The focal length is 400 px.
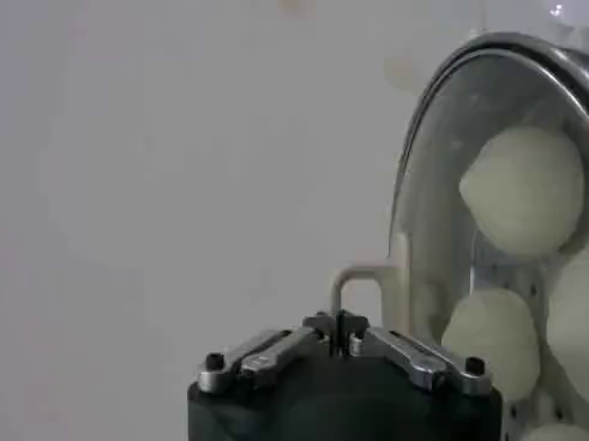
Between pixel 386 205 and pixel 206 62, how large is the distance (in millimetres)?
326

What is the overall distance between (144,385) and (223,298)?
0.135 m

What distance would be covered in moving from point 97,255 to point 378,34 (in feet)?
1.630

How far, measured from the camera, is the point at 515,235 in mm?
207

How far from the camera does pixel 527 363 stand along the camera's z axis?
0.225 meters

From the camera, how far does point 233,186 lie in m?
0.531

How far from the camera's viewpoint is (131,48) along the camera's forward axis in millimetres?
579

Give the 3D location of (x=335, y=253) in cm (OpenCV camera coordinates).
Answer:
(5.3, 4.2, 50.7)

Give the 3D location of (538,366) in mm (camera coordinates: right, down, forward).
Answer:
(144, 86, 226)

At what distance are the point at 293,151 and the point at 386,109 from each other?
0.146 m

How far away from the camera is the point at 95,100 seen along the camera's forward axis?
56.2cm

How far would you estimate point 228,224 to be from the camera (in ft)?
1.705

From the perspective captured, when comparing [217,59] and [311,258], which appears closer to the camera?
[311,258]

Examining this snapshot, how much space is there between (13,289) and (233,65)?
409 millimetres

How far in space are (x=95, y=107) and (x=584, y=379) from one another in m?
0.607

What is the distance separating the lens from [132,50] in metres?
0.578

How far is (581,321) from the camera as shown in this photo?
5.35 inches

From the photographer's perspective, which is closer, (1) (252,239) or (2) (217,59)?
(1) (252,239)

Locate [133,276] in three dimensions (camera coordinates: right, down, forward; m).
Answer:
(-0.202, 0.070, 0.507)

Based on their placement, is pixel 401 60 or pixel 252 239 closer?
pixel 252 239

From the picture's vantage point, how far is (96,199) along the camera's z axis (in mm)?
530
